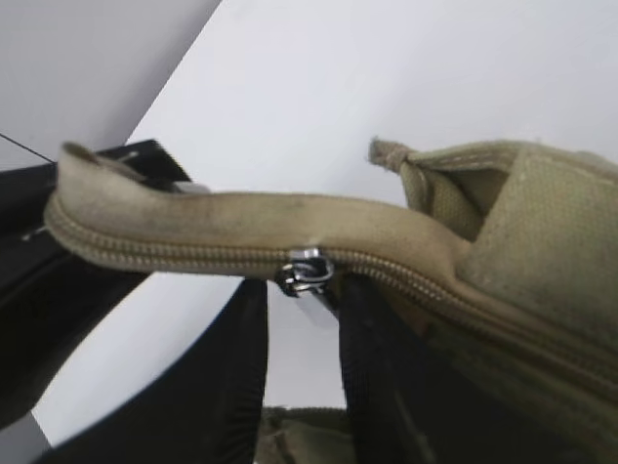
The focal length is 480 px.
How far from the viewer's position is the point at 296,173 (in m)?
0.383

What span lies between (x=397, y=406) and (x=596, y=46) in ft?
1.028

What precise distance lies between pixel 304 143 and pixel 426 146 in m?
0.104

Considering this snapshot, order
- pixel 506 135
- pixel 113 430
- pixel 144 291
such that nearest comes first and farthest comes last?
pixel 113 430, pixel 506 135, pixel 144 291

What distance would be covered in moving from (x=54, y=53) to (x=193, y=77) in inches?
6.48

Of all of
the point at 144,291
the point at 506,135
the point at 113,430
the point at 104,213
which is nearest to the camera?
the point at 113,430

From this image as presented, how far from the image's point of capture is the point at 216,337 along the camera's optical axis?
0.089 meters

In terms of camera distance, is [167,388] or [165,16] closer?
[167,388]

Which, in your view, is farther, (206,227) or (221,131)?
(221,131)

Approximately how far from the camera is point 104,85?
0.564m

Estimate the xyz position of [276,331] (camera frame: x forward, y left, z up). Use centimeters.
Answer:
(35.1, 2.3, -7.2)

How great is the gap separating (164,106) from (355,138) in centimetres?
23.8

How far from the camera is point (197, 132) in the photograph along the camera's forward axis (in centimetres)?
46.0

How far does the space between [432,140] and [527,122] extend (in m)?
0.060

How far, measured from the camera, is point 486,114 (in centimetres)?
31.7

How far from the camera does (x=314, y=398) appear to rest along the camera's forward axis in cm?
32.2

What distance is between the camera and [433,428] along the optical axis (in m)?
0.063

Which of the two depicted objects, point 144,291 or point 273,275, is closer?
point 273,275

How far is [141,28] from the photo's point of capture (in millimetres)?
542

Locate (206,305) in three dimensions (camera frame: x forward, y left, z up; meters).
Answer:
(0.399, 0.085, -0.060)

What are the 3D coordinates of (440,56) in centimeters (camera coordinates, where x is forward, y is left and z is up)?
(34.8, -9.7, 12.9)

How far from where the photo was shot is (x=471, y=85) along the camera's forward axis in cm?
32.9
